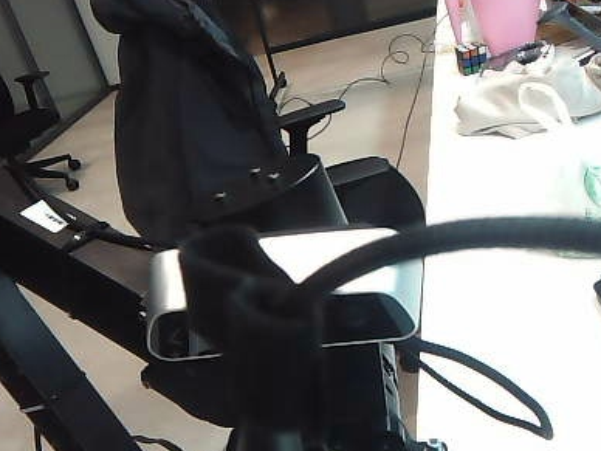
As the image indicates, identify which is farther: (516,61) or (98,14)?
(98,14)

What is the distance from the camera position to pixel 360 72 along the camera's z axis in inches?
175.16

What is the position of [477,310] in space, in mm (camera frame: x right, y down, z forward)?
(212, 102, 835)

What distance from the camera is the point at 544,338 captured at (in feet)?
2.49

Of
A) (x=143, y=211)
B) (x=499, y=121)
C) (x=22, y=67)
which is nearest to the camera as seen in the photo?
(x=499, y=121)

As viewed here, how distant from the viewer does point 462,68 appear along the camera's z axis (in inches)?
64.75

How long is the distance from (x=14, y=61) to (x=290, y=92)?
1767mm

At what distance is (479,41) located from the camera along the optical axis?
1.65 metres

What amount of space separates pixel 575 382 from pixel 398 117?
9.854 ft

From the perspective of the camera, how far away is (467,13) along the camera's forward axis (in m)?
1.63

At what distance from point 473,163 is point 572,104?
20.9cm

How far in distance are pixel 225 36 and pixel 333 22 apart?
362.8 cm

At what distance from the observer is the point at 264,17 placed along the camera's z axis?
497.8 centimetres

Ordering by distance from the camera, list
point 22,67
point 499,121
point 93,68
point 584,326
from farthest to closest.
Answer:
1. point 93,68
2. point 22,67
3. point 499,121
4. point 584,326

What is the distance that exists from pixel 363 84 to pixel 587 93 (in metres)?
3.10

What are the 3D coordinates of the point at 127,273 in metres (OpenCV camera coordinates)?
(-0.089, 0.025, 0.367)

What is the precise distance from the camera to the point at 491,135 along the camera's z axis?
128.8 cm

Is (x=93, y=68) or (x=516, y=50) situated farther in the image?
(x=93, y=68)

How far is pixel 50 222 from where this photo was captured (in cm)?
39.2

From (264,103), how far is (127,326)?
123.4 centimetres

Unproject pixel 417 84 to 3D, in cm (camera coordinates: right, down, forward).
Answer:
(66.4, -80.0, 397.1)

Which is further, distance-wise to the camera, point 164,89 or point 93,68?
point 93,68

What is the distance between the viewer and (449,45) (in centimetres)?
187.1
